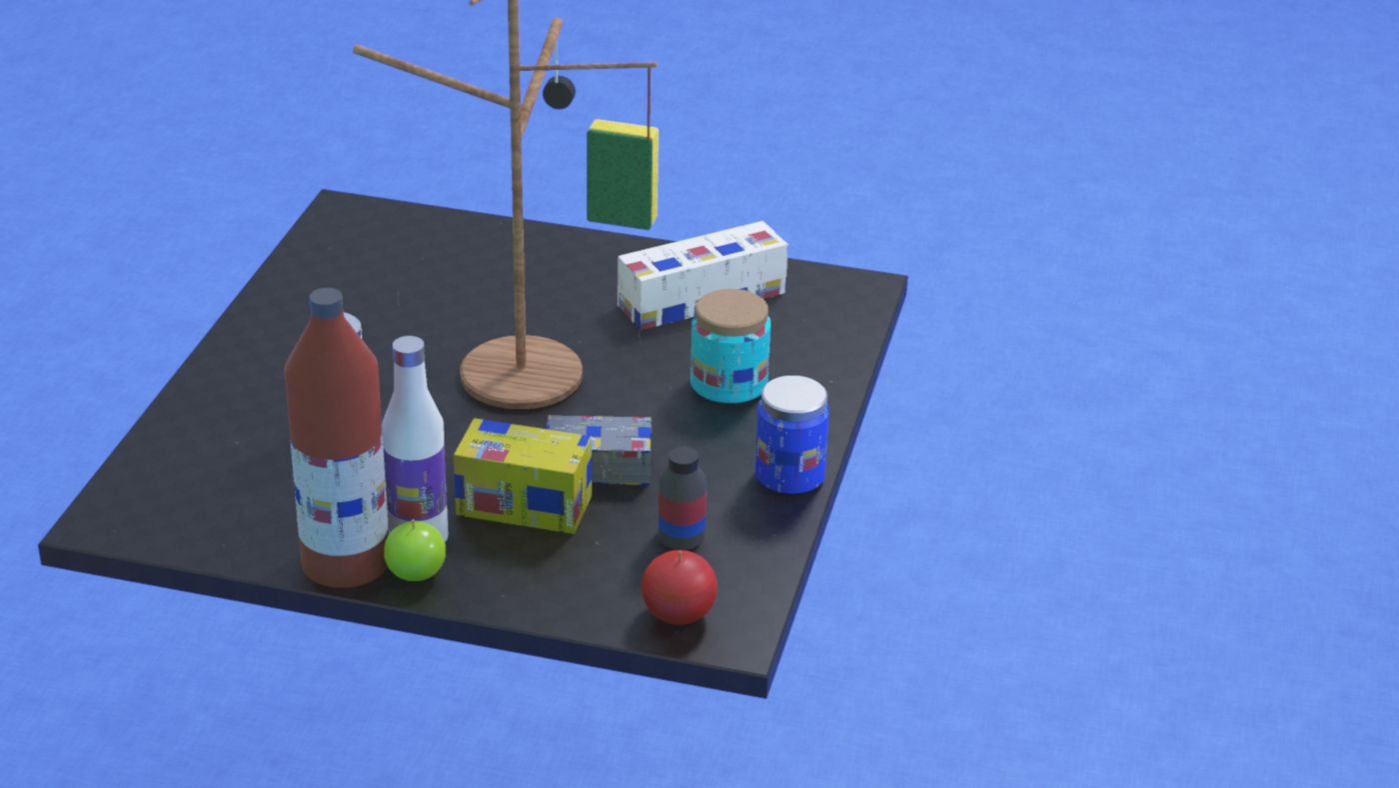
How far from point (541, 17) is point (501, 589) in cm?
316.8

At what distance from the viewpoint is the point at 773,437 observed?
8.054 feet

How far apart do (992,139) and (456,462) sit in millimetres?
2699

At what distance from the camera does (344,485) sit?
2281 mm

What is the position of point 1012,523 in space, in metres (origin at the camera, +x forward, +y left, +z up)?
(3.811, -0.503, -0.208)

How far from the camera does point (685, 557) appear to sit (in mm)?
2293

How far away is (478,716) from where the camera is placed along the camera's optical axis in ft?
11.15

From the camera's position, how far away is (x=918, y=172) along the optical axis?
4.78 meters

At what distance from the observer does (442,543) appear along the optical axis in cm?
234.7

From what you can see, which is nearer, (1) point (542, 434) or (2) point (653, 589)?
(2) point (653, 589)

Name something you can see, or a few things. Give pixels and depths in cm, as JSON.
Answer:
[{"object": "jar", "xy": [729, 346], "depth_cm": 258.4}]

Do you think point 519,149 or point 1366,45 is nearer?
point 519,149

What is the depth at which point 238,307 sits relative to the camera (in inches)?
109.29

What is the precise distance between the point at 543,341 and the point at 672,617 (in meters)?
0.53

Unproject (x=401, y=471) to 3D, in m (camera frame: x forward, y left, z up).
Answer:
(2.343, 0.294, -0.076)

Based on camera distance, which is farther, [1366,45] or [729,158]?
[1366,45]

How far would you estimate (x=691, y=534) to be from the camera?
240.4 centimetres

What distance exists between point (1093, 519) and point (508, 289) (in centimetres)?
136.1
